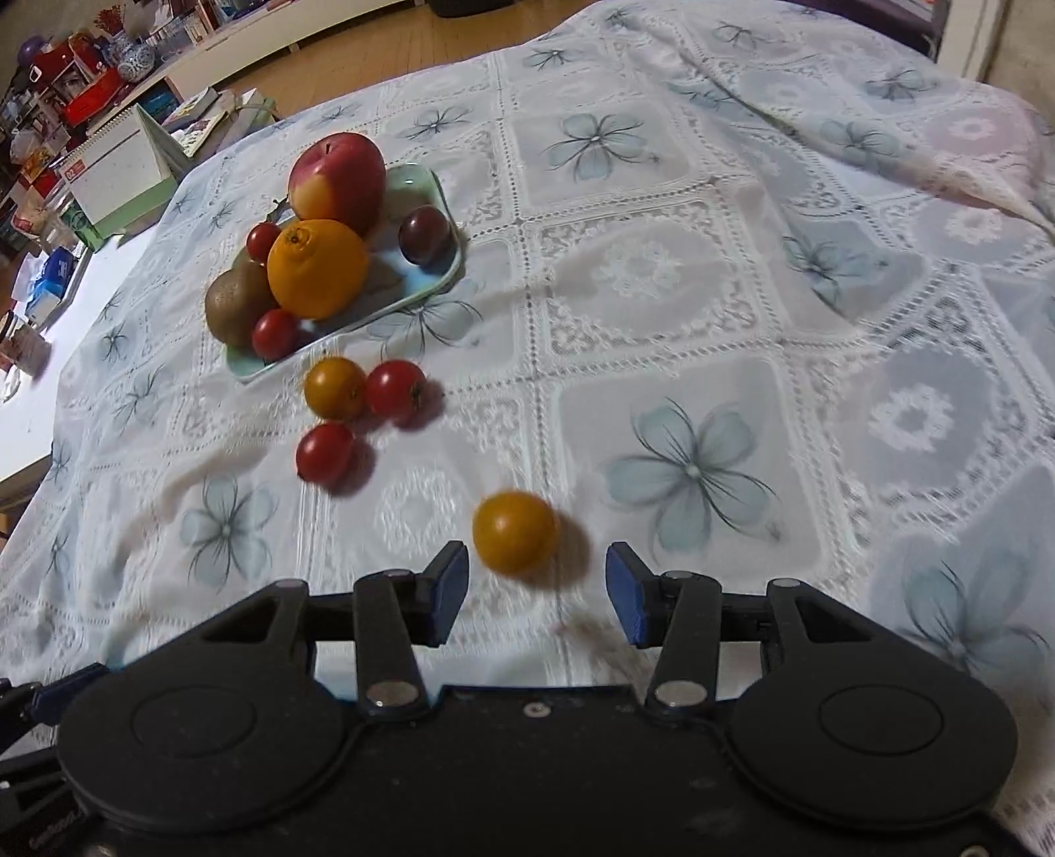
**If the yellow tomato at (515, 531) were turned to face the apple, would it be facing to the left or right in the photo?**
Left

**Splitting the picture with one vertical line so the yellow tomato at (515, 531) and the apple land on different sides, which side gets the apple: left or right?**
Left

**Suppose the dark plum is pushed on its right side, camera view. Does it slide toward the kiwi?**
Yes

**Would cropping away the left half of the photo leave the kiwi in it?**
No

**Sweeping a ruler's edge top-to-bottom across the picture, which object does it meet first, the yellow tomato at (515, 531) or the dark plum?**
The dark plum

